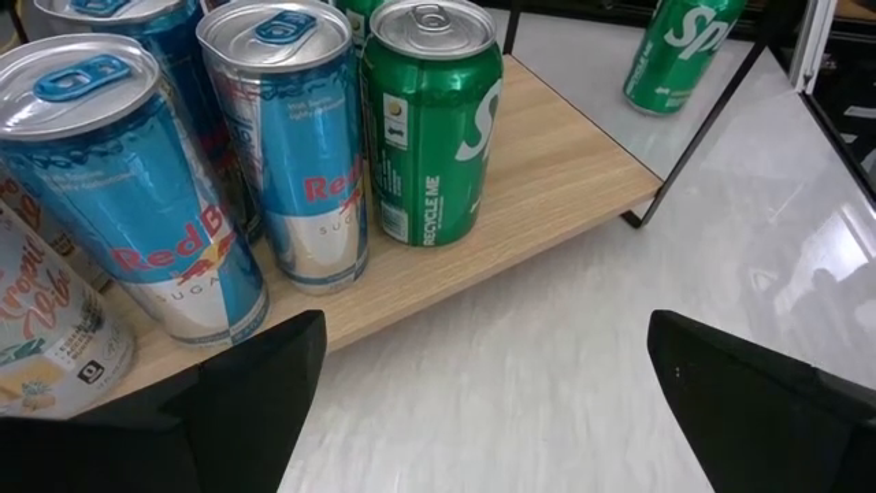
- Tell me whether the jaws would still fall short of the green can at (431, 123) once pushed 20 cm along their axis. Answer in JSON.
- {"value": false}
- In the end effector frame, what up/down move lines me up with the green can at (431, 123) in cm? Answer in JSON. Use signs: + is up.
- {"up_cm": 4.1}
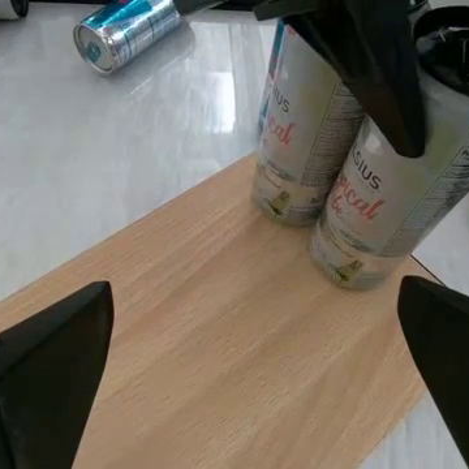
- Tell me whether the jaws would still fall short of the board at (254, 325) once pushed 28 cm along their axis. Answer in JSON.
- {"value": false}
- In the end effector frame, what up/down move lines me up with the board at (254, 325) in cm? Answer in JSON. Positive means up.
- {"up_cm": -8.2}
